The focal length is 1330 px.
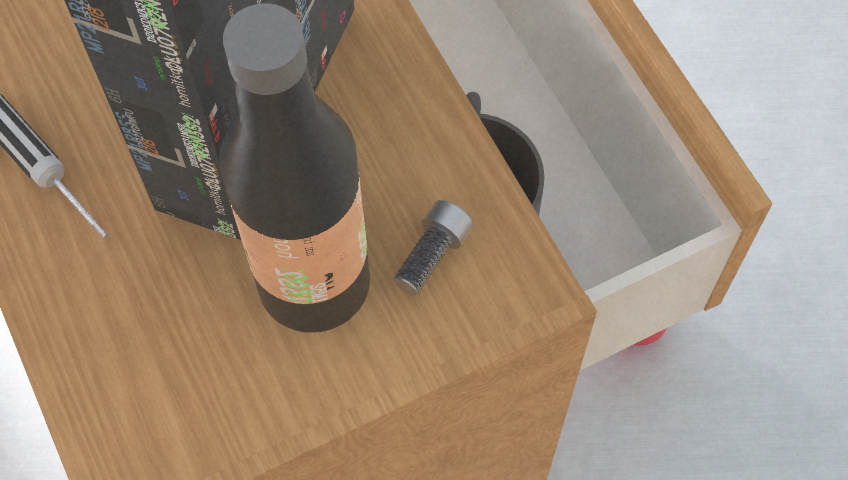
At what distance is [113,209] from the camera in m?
0.726

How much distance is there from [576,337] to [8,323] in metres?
0.302

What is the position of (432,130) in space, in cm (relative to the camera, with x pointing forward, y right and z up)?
(74.5, 0.5, 6.1)

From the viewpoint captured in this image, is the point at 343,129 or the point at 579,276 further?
the point at 579,276

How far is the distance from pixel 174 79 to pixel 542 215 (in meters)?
0.380

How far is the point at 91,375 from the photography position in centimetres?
68.6

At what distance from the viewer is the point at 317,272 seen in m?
0.627

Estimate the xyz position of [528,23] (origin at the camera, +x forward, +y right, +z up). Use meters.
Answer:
(0.927, 0.073, 0.151)

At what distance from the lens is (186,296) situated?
704 mm

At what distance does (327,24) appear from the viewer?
73.5cm

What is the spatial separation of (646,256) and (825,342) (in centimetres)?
40.9

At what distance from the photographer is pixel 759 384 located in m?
1.206

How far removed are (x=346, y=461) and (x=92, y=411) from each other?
0.136 metres

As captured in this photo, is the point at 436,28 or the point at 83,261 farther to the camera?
the point at 436,28

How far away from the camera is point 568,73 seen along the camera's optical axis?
895 millimetres

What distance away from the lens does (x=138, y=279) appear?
708 millimetres

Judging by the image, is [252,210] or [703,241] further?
[703,241]
